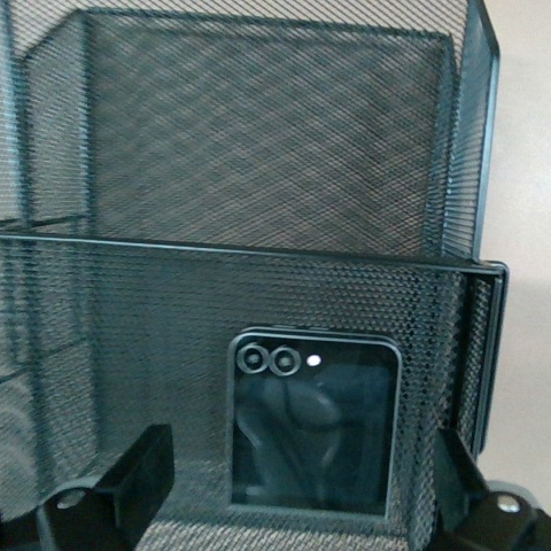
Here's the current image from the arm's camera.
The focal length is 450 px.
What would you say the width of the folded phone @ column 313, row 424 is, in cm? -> 6.8cm
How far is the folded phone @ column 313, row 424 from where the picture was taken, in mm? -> 188mm
